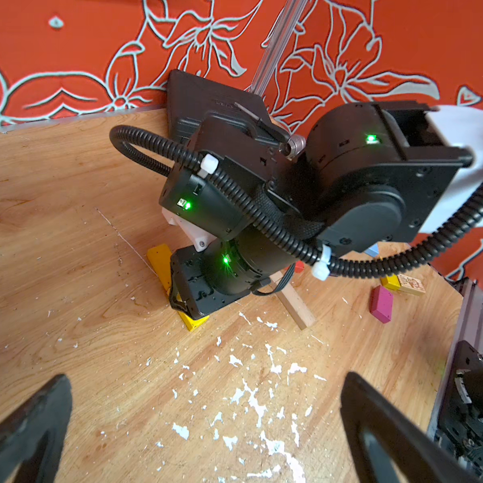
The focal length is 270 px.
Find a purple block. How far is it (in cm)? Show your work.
Position in the image: (382, 297)
Edge pixels: (379, 320), (383, 287)
Span in pixels = √((383 - 379)² + (320 - 287)²) = 33 px
Physical span ≈ 6.1 cm
Depth = focal length × physical span / span in pixels = 270 × 6.1 / 33 = 49.9 cm
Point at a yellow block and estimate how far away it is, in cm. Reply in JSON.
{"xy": [159, 254], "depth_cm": 38.3}
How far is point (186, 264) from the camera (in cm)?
28.5
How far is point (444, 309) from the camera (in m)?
0.548
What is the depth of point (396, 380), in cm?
41.2
